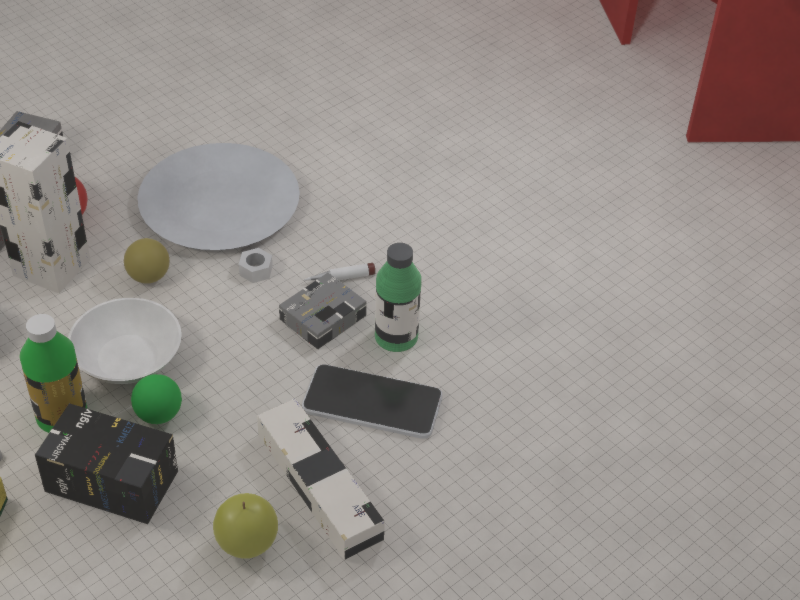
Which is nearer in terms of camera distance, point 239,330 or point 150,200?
point 239,330

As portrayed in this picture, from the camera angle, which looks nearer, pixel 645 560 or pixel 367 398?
pixel 645 560

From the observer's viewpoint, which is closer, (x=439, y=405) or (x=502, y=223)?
(x=439, y=405)

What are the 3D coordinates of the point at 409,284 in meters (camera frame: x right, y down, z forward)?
(0.011, -0.018, 1.537)

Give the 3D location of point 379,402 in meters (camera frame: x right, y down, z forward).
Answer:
(-0.024, 0.119, 1.543)

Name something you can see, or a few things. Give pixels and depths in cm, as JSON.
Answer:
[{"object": "marker", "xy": [348, 272], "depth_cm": 168.2}, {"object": "bowl", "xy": [125, 340], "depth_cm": 160.3}]

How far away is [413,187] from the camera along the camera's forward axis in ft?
5.97

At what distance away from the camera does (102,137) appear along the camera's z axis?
187.3 centimetres

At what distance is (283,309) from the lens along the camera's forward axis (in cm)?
161.8

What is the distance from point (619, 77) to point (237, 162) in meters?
0.60

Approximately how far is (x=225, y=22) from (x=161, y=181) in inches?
15.57

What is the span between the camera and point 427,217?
1.78m

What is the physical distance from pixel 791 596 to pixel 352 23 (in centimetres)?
112.7

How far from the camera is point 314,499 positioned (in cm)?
141.6

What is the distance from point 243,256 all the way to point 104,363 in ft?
0.75

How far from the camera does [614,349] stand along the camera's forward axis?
1624mm

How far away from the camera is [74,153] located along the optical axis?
1.85 metres

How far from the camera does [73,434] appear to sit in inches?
56.00
